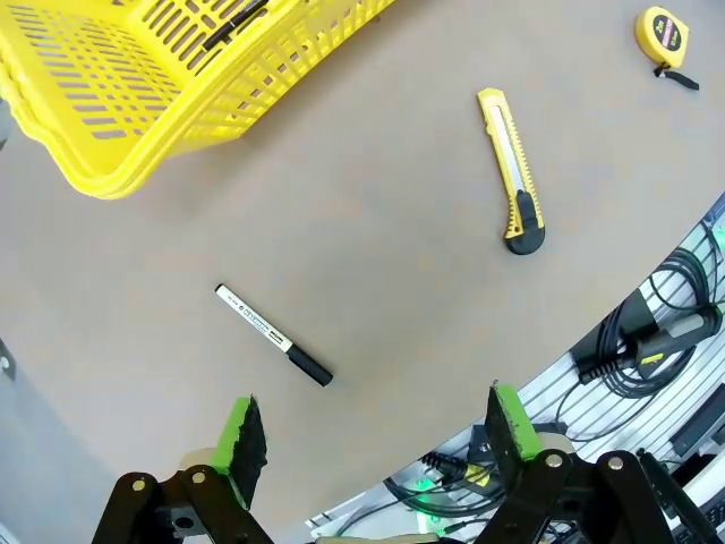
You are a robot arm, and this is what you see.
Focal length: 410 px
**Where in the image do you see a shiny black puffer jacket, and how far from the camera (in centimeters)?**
I don't see a shiny black puffer jacket.

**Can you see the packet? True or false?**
false

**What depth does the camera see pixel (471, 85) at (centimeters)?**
31.6 cm from the camera.

